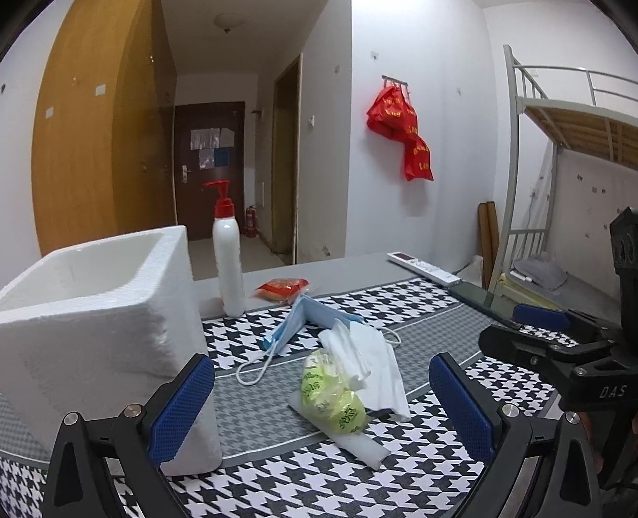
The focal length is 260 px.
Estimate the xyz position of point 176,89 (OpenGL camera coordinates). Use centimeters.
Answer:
(-199.9, 245.6, -268.3)

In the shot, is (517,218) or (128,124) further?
(517,218)

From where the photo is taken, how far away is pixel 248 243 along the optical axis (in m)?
3.355

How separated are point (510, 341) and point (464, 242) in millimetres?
2188

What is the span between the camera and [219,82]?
292.2cm

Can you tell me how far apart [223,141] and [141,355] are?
12.523ft

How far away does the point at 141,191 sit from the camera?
154.8 cm

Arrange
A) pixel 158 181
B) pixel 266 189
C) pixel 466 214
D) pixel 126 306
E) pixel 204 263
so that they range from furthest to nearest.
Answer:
pixel 266 189 → pixel 204 263 → pixel 158 181 → pixel 466 214 → pixel 126 306

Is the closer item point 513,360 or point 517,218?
point 513,360

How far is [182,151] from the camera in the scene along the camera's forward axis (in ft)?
10.029

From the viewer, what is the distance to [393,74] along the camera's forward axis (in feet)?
4.114

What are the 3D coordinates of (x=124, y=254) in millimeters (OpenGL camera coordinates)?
(-196, 9, -209)

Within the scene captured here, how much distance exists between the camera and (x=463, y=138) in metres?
1.628

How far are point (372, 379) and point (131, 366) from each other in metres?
0.205

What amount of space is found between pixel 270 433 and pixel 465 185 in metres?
2.121

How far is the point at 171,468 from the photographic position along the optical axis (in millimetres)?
125

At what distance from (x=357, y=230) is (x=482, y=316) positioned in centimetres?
115.1

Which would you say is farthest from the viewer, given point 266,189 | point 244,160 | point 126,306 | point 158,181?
point 244,160

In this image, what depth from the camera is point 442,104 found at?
4.787 feet

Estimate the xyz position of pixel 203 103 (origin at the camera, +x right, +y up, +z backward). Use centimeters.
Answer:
(-162.4, 223.9, -293.9)

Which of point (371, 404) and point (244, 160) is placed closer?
point (371, 404)

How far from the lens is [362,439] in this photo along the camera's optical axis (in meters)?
0.173

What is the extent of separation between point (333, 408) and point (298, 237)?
6.780ft
